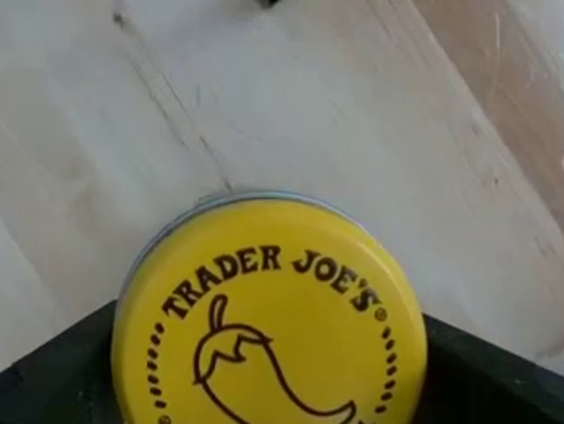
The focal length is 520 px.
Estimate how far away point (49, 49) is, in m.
0.205
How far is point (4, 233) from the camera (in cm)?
21.6
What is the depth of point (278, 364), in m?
0.080
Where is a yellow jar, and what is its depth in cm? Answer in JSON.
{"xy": [269, 334], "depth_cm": 7.9}
